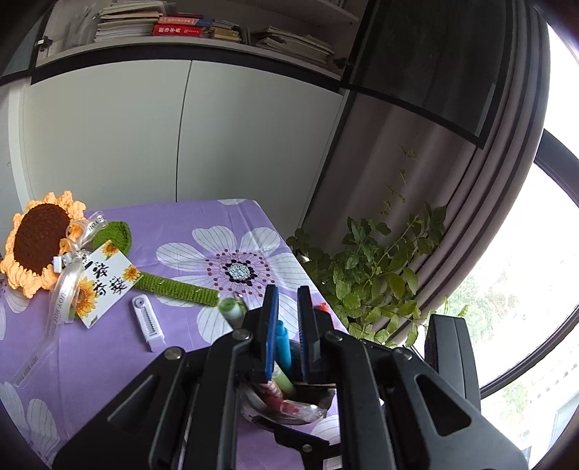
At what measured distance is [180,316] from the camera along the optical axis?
24.7 cm

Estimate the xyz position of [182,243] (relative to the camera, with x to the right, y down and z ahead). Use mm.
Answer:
(-183, 12, 347)

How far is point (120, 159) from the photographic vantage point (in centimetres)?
44.8

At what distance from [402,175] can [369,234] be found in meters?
0.183

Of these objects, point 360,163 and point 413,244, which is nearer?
point 413,244

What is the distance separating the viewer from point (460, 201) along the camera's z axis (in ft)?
1.608

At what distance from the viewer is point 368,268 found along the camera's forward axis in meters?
0.587

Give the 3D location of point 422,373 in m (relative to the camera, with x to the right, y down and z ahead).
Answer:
(0.043, 0.045, 0.052)

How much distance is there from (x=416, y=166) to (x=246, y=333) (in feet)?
2.209

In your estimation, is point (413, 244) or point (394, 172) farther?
point (394, 172)

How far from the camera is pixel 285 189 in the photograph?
84.2 centimetres

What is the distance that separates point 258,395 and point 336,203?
2.718 feet

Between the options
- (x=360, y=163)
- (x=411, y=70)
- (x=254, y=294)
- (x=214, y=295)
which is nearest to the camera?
(x=214, y=295)

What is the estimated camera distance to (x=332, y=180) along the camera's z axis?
34.85 inches

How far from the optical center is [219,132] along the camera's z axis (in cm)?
56.6

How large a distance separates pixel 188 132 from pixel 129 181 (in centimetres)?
22.4

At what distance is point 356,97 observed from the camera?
0.701m

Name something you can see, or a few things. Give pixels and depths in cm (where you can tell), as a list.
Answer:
- white correction tape (148,322): 21.0 cm
- knitted sunflower (42,244)
- table (109,358)
